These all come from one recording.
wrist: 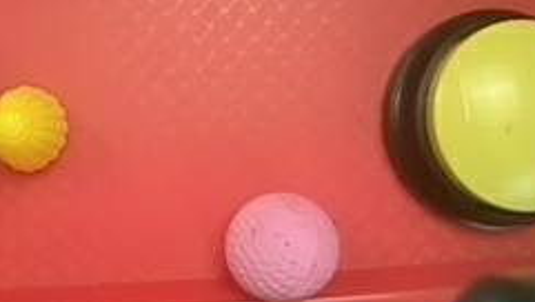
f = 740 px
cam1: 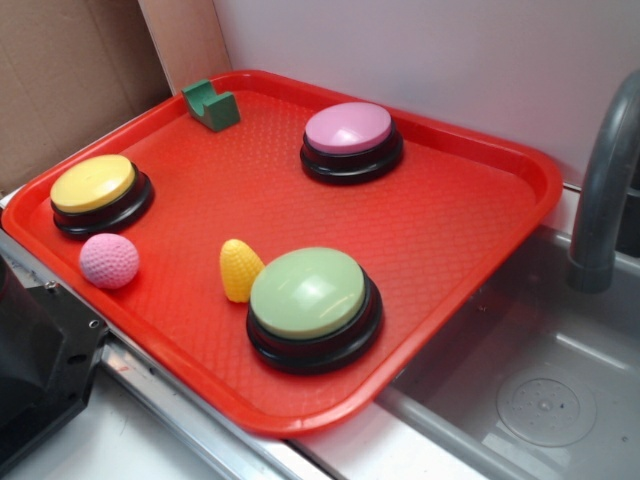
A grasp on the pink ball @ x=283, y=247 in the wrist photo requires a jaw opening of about 4.2 cm.
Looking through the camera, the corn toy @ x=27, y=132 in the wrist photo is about 26.6 cm away.
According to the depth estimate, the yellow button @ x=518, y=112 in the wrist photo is 26.5 cm from the camera.
